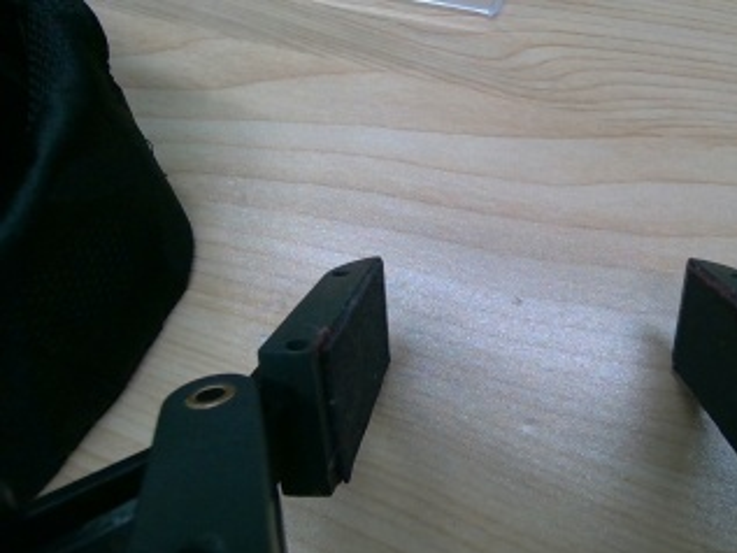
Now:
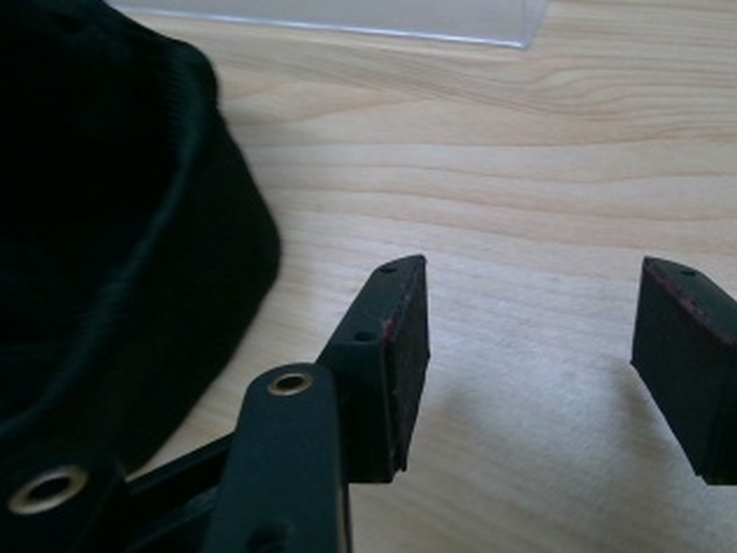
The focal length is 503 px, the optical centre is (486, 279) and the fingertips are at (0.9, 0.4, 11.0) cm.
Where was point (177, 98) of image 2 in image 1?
[39, 60]
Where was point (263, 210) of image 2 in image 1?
[172, 200]
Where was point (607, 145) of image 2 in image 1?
[584, 140]
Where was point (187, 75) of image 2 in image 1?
[52, 29]
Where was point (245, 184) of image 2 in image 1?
[145, 169]
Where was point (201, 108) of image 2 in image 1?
[72, 75]
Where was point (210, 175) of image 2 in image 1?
[86, 165]
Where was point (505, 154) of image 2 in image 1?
[467, 145]
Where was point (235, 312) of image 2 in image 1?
[135, 325]
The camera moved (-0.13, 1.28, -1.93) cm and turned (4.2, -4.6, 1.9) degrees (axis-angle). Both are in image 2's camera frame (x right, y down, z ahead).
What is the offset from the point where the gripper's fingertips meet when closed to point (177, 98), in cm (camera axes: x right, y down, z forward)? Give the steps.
Match in image 1: (39, 60)
Lens distortion: small
With the camera's turn undone = (39, 60) rotated by (-4.2, 4.6, -1.9) degrees = (111, 128)
Disparity in x = 111 - 177 = -66 px
Pixels from centre = 111 - 486 = -375 px
Depth = (focal length * move right - pixels from centre * move ahead) / disparity = (503 * (-0.13) - (-375) * (-1.93)) / (-66) = (-65.39 - 723.75) / (-66) = -789.14 / (-66) = 12.0 cm
Right of the camera: about -7.5 cm
Down from the camera: about -4.4 cm
From the fingertips = (right, down, depth) - fingertips = (-7.5, -4.4, 12.0) - (0.9, 0.4, 11.0) = (-8.4, -4.8, 1.0) cm
If I closed now, would that point be between the fingertips? no
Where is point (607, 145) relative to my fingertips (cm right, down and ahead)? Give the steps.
Match in image 1: (584, 140)
Lens distortion: small
With the camera's turn undone = (584, 140) rotated by (-4.2, 4.6, -1.9) degrees = (620, 173)
Disparity in y = 173 - 145 = 28 px
Pixels from centre = 173 - 279 = -106 px
Depth = (focal length * move down - pixels from centre * move ahead) / disparity = (503 * 1.28 - (-106) * (-1.93)) / 28 = (643.84 - 204.58) / 28 = 439.26 / 28 = 15.7 cm
Right of the camera = (x - centre x) * depth / focal length = (607 - 486) * 15.7 / 503 = 3.8 cm
Down from the camera = (y - centre y) * depth / focal length = (145 - 279) * 15.7 / 503 = -4.2 cm
From the fingertips = (right, down, depth) - fingertips = (3.8, -4.2, 15.7) - (0.9, 0.4, 11.0) = (2.9, -4.6, 4.7) cm
If I closed now, would that point be between the fingertips? no
